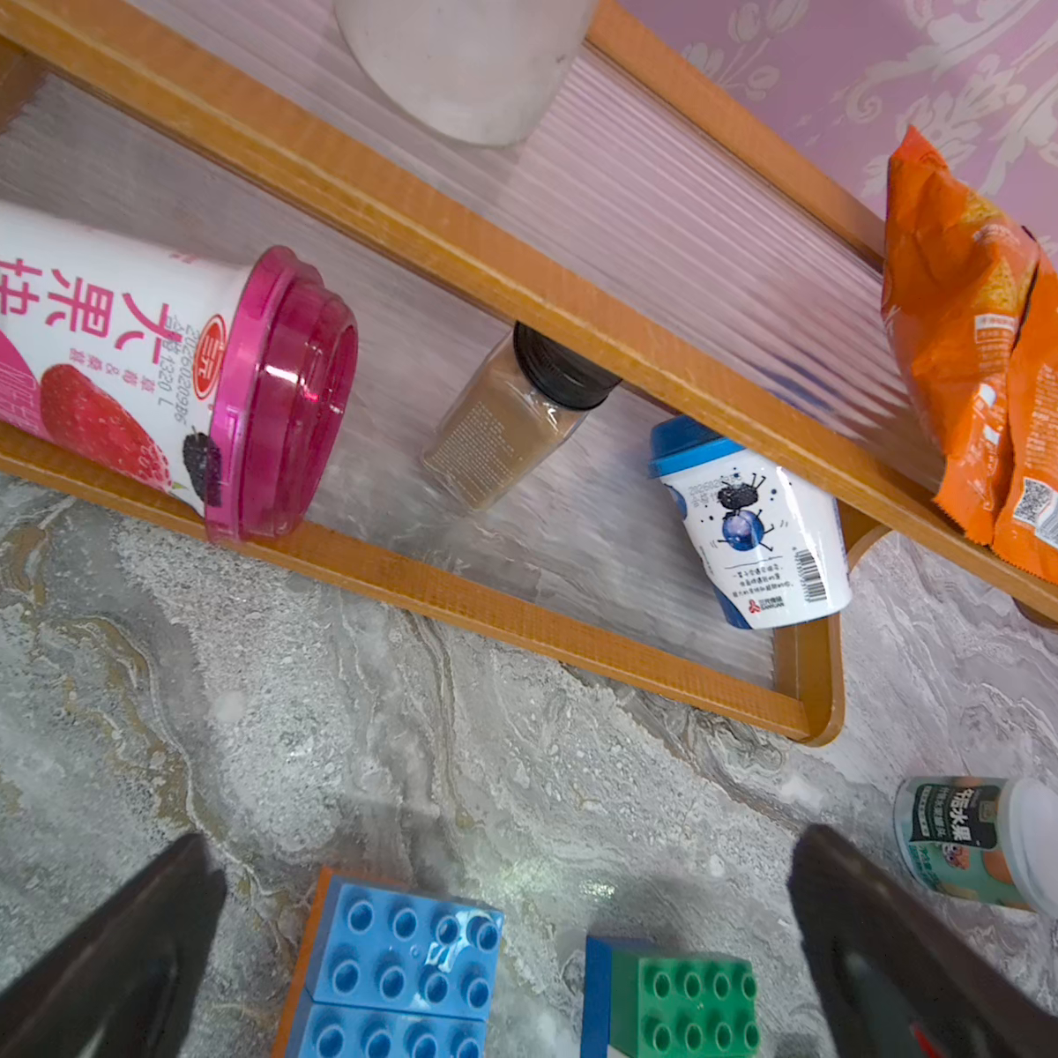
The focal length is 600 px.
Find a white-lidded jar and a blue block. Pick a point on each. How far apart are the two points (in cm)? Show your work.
White-lidded jar: pixel (986, 846), depth ≈ 34.0 cm
Blue block: pixel (400, 953), depth ≈ 20.4 cm
Difference in the image plane ≈ 31.3 cm
Depth difference = 34.0 - 20.4 = 13.6 cm
Distance = sqrt(difference in the image plane^2 + depth difference^2) = sqrt(31.3^2 + 13.6^2) = 34.1 cm
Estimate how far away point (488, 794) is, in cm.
27.3
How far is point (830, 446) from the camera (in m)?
0.20
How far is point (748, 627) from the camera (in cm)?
32.8
